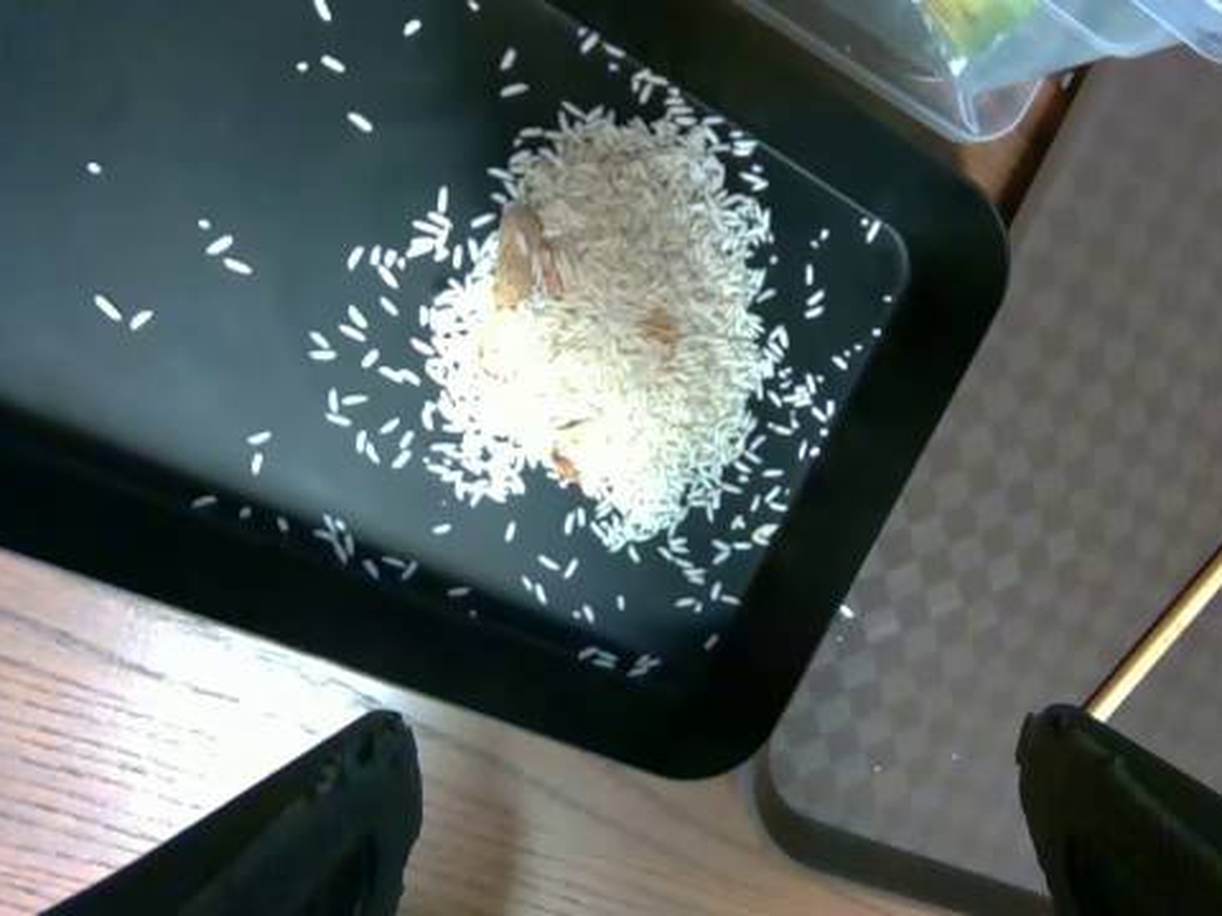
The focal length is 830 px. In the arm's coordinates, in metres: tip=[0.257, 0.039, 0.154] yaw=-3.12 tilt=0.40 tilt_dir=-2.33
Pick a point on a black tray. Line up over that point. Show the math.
Black tray: pixel (64, 444)
Spot straight below the gripper: (556, 478)
Error right in the picture ≈ -0.127 m
Error up in the picture ≈ 0.014 m
Picture right, in the arm's axes = (cos(yaw), sin(yaw)) = (cos(-3.12), sin(-3.12)) = (-1.000, -0.022)
Picture up, in the arm's axes = (-sin(yaw), cos(yaw)) = (0.022, -1.000)
Move = error right × picture right + error up × picture up = -0.127 × (-1.000, -0.022) + 0.014 × (0.022, -1.000) = (0.127, -0.011) m
New position = tip + move = (0.257, 0.039) + (0.127, -0.011) = (0.384, 0.028) m
Distance to move = √(0.127² + (-0.011)²) = 0.127 m
Lined up to begin with (within 0.02 m)? 0.127 ≥ 0.02, so no
